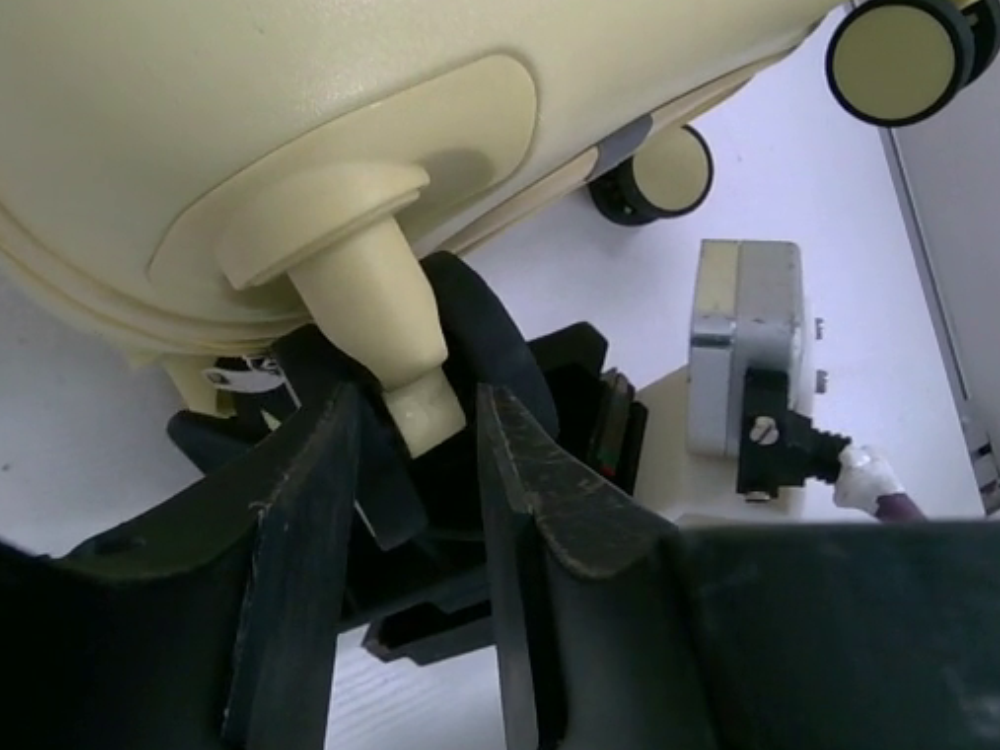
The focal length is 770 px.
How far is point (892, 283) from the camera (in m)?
0.593
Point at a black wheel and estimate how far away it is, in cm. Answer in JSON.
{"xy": [987, 16], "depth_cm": 30.8}
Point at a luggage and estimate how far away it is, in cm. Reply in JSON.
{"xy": [225, 74], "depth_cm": 12.9}
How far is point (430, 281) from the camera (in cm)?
17.3
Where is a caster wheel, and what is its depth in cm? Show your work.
Location: (663, 182)
Edges: (610, 220), (707, 148)
Apparent size = sqrt((707 - 610)^2 + (220 - 148)^2) = 121 px
Actual size ≈ 6.6 cm
Depth = focal length * actual size / apparent size = 770 * 6.6 / 121 = 42.0 cm
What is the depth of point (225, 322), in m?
0.189
